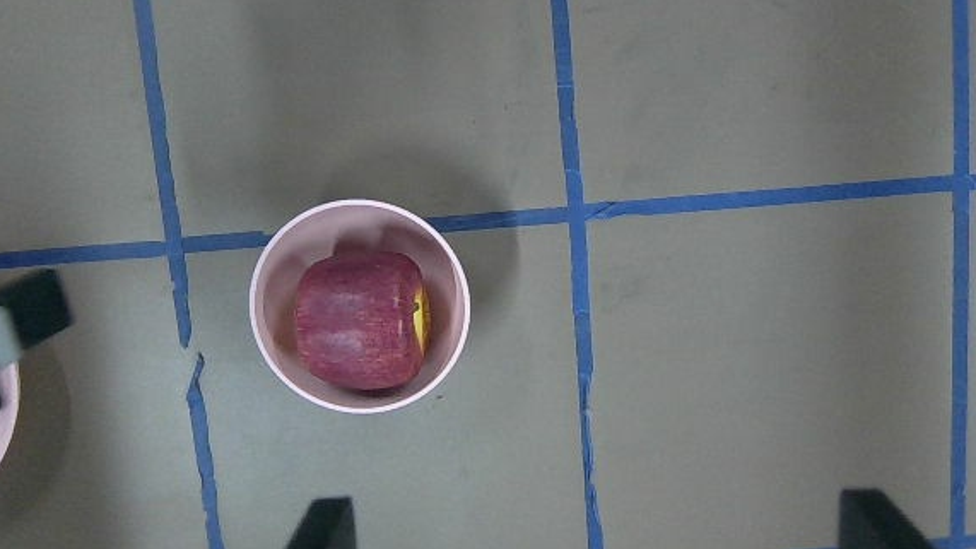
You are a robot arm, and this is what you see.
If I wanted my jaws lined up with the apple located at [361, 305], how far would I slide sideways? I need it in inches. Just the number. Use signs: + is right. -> -4
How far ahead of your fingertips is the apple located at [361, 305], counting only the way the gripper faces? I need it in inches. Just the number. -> 10
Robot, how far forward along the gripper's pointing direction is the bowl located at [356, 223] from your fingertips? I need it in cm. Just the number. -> 30
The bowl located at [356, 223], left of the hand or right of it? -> left
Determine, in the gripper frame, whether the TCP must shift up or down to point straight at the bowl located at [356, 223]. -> up
